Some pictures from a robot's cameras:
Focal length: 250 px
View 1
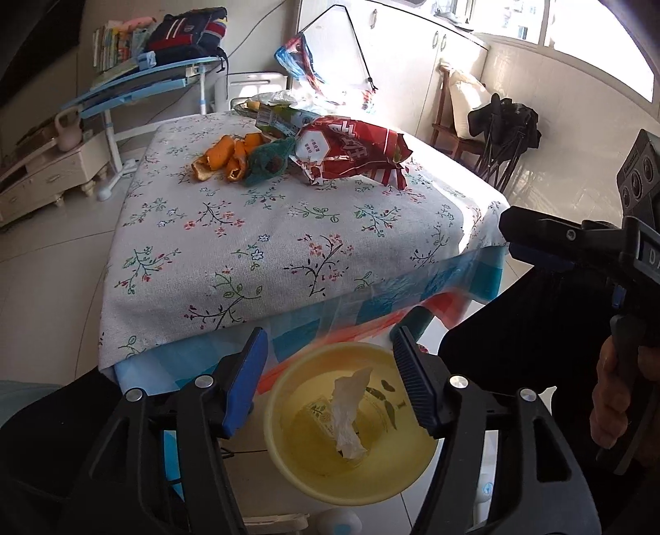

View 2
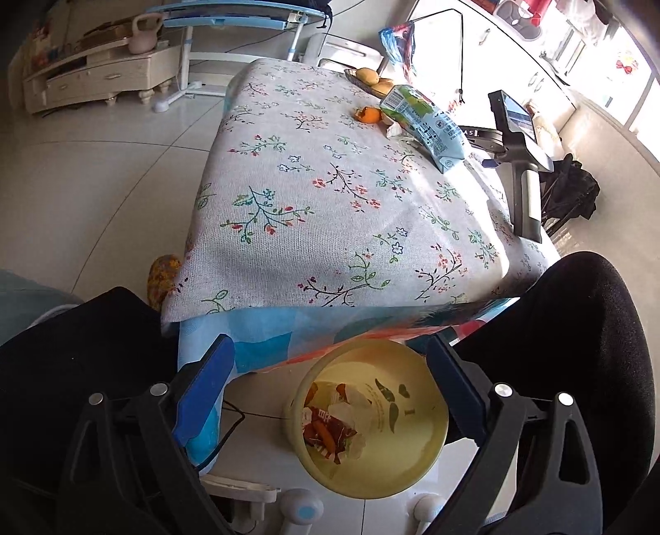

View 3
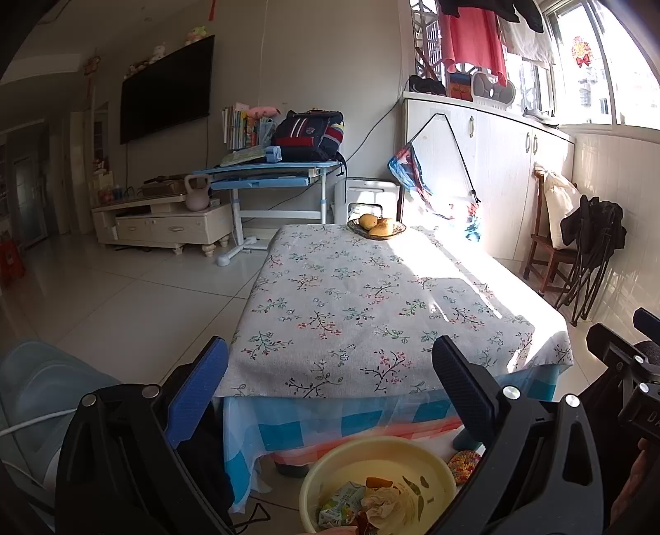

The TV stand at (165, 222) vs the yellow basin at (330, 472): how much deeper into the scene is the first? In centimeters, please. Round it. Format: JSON {"answer_cm": 116}
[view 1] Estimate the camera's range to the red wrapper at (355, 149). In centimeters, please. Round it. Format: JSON {"answer_cm": 23}
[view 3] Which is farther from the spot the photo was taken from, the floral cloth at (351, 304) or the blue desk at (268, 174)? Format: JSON {"answer": "blue desk"}
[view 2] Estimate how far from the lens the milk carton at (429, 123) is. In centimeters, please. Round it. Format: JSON {"answer_cm": 25}
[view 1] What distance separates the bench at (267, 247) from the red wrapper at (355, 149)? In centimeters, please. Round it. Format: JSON {"answer_cm": 13}
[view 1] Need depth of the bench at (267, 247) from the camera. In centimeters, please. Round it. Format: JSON {"answer_cm": 18}
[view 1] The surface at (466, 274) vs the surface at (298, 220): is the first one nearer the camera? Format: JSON {"answer": false}
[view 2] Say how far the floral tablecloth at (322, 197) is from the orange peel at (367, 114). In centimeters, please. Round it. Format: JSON {"answer_cm": 18}
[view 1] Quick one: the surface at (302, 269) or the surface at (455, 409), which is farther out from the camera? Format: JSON {"answer": "surface at (302, 269)"}
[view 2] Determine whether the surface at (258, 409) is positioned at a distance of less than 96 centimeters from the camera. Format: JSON {"answer": true}
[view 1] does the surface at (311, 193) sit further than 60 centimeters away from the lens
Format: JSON {"answer": false}
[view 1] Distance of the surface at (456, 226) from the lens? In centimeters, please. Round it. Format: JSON {"answer_cm": 25}
